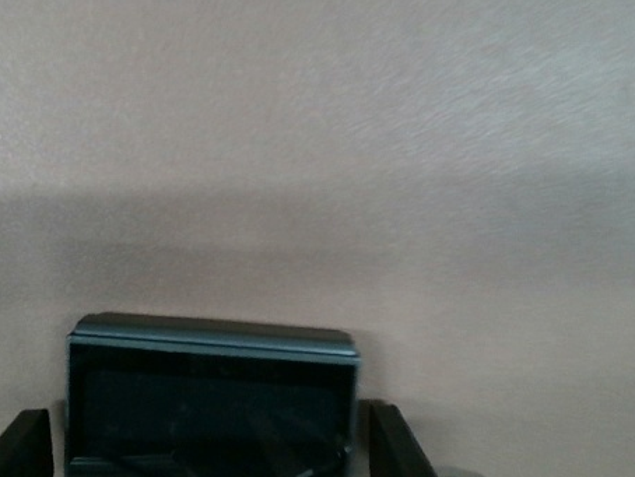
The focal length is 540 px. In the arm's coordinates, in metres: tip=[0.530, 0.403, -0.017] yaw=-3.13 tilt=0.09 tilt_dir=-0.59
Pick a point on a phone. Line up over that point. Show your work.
Phone: at (210, 435)
Spot straight below the gripper: (210, 417)
Error right in the image ≈ 0.004 m
Error up in the image ≈ 0.009 m, after correcting for the viewing angle (in raw pixels, the point is below the landing spot)
Image right, in the arm's axes = (cos(yaw), sin(yaw)) = (cos(-3.13), sin(-3.13)) = (-1.000, -0.012)
Image up, in the arm's axes = (-sin(yaw), cos(yaw)) = (0.012, -1.000)
Move = error right × image right + error up × image up = 0.004 × (-1.000, -0.012) + 0.009 × (0.012, -1.000) = (-0.004, -0.009) m
Goal = tip + move = (0.530, 0.403) + (-0.004, -0.009) = (0.526, 0.394) m
Length of the move = √((-0.004)² + (-0.009)²) = 0.010 m
Lined up already (within 0.02 m)? 0.010 < 0.02, so yes
